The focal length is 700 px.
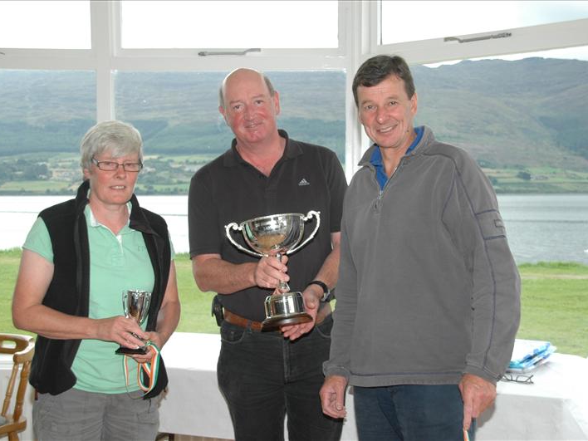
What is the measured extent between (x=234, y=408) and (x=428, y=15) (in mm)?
2300

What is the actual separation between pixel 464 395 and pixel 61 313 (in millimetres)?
1174

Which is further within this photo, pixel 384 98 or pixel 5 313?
pixel 5 313

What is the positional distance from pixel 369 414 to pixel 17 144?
316cm

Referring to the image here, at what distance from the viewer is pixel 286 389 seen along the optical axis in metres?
2.48

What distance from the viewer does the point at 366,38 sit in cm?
383

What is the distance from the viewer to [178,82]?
4.08 metres

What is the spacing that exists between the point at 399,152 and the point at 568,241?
1.86m

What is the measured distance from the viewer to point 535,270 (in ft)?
12.0

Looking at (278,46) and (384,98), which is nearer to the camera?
(384,98)

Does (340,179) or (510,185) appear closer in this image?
(340,179)

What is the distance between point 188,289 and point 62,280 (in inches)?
82.6

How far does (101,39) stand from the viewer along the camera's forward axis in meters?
4.00

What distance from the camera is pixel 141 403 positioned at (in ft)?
7.22

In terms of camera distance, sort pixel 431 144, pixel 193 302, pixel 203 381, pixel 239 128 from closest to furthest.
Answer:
1. pixel 431 144
2. pixel 239 128
3. pixel 203 381
4. pixel 193 302

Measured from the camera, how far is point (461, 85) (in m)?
3.70

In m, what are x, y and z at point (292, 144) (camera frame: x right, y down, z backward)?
(0.00, -0.28, -2.60)

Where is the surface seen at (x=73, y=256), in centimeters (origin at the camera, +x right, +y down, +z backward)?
(-66, 11, -211)

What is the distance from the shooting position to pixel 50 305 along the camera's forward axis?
2.12 m

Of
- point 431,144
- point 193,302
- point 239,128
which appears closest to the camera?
point 431,144

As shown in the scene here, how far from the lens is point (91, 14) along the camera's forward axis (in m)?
4.00

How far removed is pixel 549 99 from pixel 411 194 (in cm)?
200

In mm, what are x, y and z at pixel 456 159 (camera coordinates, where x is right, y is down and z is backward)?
(423, -160, -1834)
